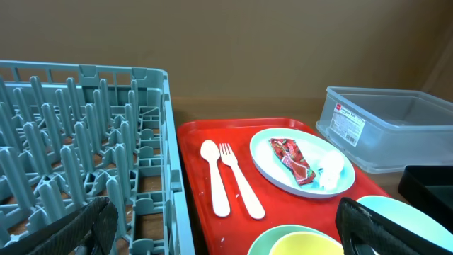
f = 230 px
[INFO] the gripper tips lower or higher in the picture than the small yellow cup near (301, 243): higher
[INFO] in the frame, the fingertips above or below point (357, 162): below
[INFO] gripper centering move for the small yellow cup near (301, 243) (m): right 0.063, then down 0.097
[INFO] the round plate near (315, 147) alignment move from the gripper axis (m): right 0.179, then down 0.168
